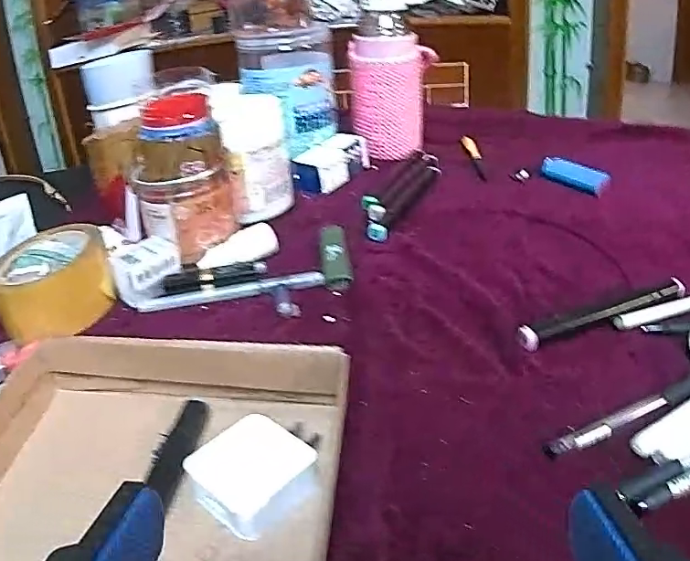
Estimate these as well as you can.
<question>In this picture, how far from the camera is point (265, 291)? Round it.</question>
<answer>16 in</answer>
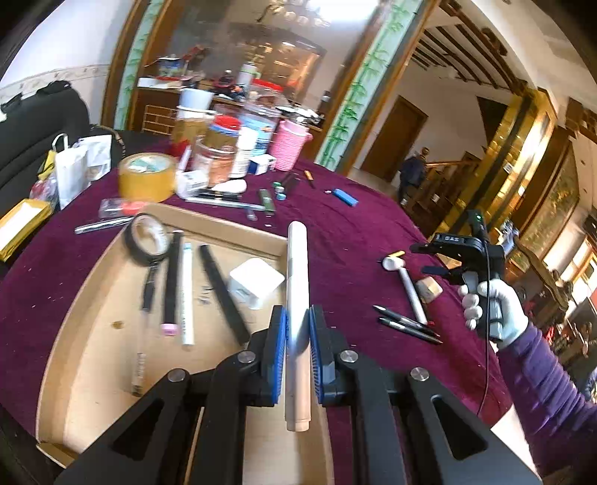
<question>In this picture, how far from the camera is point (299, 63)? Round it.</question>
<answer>42 in</answer>
